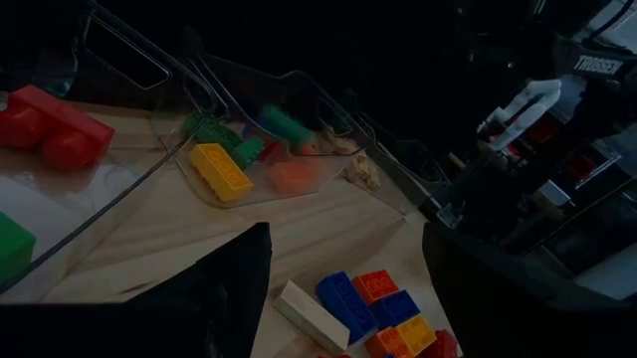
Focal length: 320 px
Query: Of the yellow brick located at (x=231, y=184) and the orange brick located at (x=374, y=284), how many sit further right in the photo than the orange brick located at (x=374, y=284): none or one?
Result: none
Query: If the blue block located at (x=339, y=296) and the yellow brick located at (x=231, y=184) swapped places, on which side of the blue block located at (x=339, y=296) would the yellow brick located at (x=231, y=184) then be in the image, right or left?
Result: right
